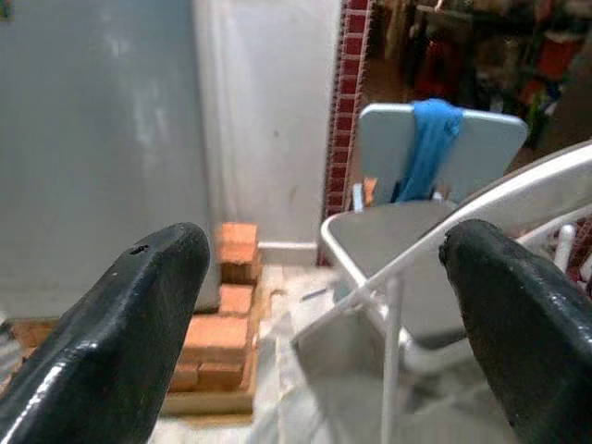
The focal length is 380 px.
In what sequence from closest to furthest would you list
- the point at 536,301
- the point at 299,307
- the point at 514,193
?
the point at 536,301, the point at 514,193, the point at 299,307

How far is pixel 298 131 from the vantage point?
1048 mm

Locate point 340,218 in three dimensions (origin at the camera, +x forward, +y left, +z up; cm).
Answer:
(82.4, -9.9, -0.1)

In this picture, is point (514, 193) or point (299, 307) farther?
point (299, 307)

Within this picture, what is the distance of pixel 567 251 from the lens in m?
0.698

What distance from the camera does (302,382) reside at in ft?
3.037

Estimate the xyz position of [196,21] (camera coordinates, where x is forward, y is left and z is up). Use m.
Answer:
(0.560, 0.151, 0.299)

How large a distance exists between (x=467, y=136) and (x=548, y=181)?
1.737ft

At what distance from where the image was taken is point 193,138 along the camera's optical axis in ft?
2.079

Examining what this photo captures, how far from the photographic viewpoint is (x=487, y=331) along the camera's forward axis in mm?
82

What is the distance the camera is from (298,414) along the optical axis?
2.821 ft

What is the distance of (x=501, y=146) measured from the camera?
2.751 ft

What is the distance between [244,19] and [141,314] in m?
0.982

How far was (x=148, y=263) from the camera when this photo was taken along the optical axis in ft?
0.240

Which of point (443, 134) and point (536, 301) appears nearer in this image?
point (536, 301)

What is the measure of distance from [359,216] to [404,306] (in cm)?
26.8

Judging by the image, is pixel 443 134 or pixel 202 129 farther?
pixel 443 134

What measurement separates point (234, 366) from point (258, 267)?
401mm

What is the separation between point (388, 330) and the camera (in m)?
0.567

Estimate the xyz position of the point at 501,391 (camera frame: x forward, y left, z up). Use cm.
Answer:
(7.8, -4.3, -3.6)

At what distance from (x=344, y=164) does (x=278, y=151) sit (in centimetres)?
19.4

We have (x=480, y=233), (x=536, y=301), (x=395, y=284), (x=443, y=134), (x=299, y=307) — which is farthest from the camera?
(x=299, y=307)

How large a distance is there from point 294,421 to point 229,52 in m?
0.907
